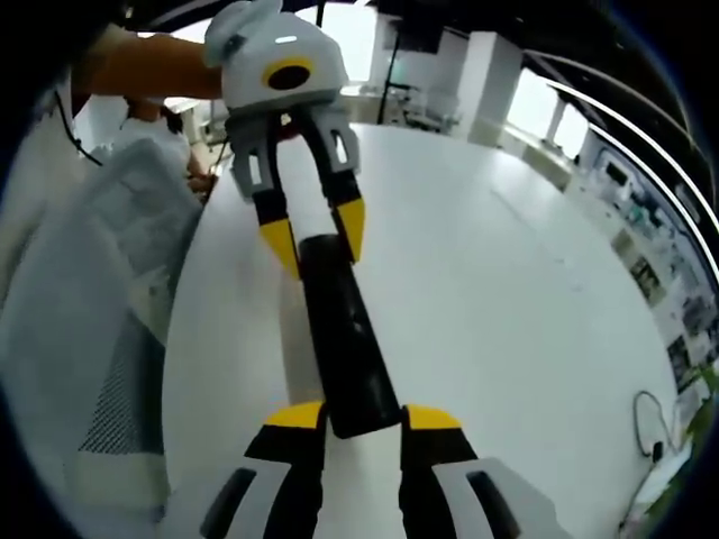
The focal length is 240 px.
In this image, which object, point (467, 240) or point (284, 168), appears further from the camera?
point (284, 168)

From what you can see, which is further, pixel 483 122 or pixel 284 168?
pixel 483 122

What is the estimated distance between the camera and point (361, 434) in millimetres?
107

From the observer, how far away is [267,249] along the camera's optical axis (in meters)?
0.251

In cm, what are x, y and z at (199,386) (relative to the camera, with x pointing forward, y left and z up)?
(14.9, 13.1, -8.3)

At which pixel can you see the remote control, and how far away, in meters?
(346, 347), 0.133 meters

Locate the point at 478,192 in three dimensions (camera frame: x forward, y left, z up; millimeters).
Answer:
(430, -248, 197)

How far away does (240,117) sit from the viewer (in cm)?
12.3

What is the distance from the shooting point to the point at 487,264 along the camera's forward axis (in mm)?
286

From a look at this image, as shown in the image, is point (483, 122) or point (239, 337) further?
point (483, 122)

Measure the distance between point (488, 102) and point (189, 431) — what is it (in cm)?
397.3

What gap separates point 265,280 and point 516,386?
10.80 inches

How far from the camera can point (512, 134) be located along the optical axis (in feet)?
7.035

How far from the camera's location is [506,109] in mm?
2298

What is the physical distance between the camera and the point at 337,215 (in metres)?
0.173

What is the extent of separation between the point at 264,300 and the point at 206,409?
0.114 metres

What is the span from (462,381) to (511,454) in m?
0.093

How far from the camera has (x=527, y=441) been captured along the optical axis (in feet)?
0.482
